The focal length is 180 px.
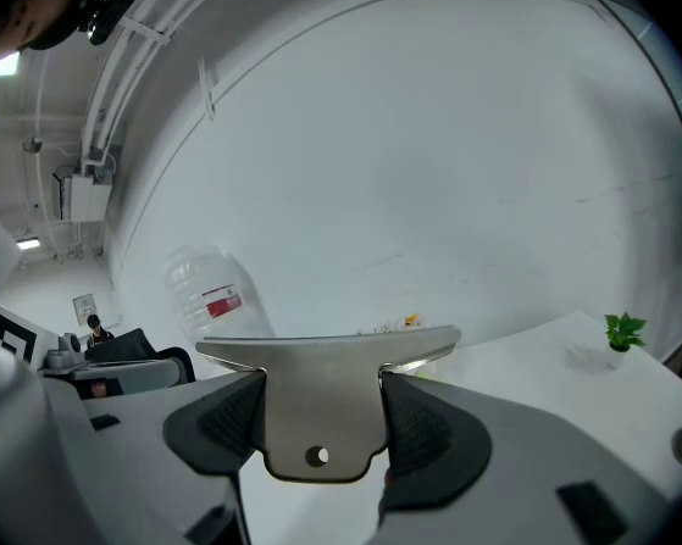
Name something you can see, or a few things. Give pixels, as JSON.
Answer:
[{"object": "small green plant", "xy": [624, 331]}]

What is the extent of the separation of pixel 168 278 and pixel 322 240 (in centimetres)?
60.8

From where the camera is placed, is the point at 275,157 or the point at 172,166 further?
the point at 172,166

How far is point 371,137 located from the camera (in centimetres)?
50.8

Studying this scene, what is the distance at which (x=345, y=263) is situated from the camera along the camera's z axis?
23.66 inches

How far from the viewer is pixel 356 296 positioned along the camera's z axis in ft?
1.988

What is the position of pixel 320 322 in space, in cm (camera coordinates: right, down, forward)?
(-7.6, 18.7, 66.5)

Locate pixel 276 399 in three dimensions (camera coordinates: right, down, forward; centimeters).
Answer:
(-3.0, 6.1, 7.3)

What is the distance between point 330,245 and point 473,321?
515 millimetres

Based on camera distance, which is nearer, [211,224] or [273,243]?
[273,243]

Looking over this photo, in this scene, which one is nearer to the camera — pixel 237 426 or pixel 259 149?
pixel 237 426

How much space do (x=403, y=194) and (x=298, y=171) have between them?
36.6cm

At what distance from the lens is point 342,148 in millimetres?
541

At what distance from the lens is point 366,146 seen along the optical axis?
0.518 meters

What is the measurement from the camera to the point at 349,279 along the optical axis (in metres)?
0.605

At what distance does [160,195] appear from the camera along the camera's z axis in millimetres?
941

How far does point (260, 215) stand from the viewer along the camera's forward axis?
678 millimetres

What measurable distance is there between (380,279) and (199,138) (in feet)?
3.983
